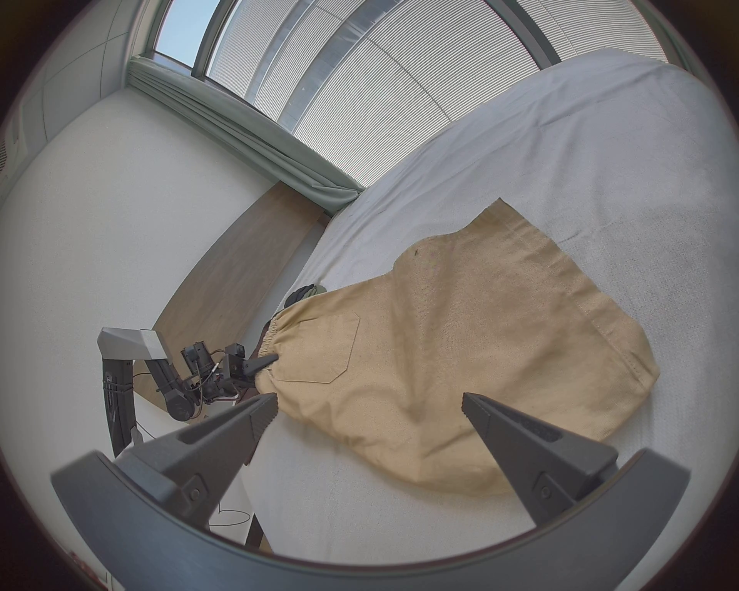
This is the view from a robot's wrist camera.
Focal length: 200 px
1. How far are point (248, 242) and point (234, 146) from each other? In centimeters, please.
70.1 centimetres
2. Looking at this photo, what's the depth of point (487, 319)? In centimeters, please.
15.8 centimetres
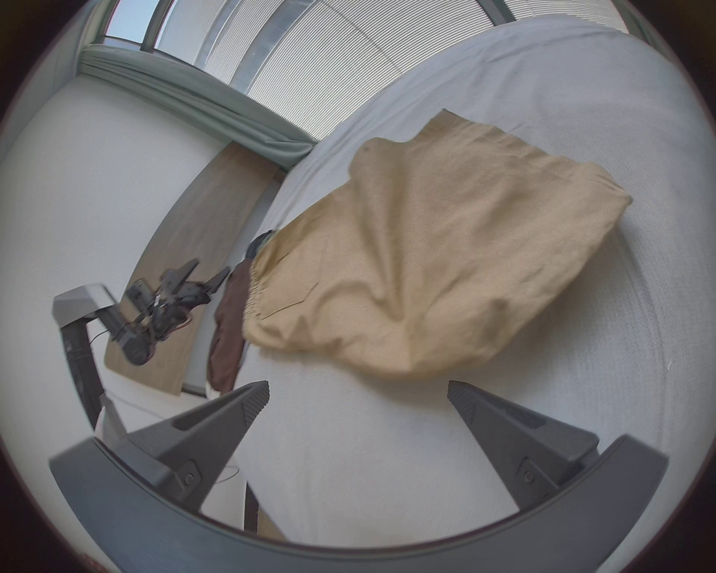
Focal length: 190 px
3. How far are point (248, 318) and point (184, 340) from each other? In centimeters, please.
69.8 centimetres
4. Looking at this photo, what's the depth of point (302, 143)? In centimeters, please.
100.5 centimetres
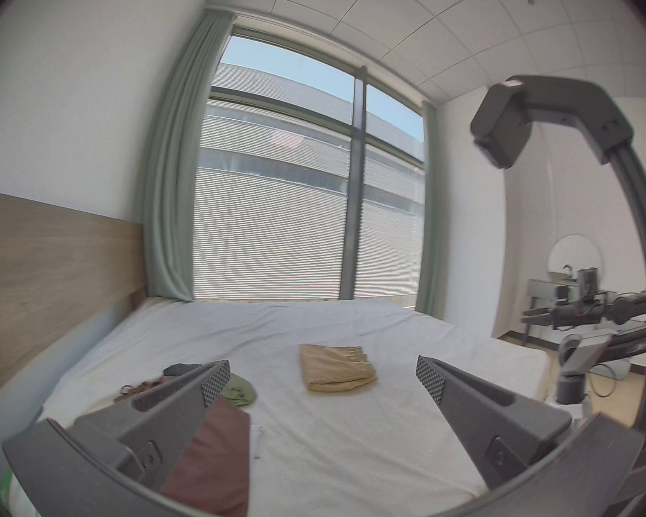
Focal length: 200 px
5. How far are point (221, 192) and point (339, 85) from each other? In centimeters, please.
174.5 centimetres
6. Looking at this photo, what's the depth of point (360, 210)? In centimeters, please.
177.9 centimetres
